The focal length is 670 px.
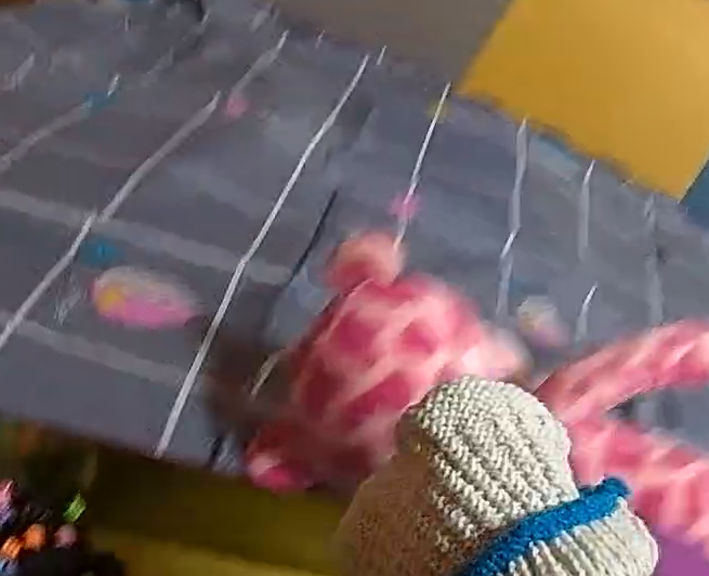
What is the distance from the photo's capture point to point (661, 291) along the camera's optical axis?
0.724m

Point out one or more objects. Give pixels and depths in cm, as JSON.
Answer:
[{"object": "pink-and-white plush", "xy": [412, 363], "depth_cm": 25.9}, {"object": "grey knitted glove", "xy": [499, 504], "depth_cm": 10.0}]

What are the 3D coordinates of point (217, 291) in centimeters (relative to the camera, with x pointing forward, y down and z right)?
(39.9, -0.1, -8.3)

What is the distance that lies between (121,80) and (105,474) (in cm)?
49.5

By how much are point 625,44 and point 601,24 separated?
0.047 m

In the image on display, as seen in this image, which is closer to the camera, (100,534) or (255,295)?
(100,534)

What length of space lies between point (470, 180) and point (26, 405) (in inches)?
19.34

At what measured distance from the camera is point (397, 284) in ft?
0.927

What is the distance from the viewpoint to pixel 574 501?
0.098 metres

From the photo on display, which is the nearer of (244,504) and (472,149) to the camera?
(244,504)

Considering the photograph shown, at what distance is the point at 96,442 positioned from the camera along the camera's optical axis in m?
0.230

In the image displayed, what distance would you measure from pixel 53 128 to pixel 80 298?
0.225 m

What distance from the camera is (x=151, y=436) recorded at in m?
0.303

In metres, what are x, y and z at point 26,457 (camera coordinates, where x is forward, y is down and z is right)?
(0.230, 0.053, -0.129)

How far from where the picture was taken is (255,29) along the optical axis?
830 millimetres

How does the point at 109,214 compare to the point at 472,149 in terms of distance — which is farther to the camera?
the point at 472,149

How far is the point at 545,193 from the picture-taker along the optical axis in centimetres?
71.8

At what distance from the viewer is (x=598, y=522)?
0.310ft
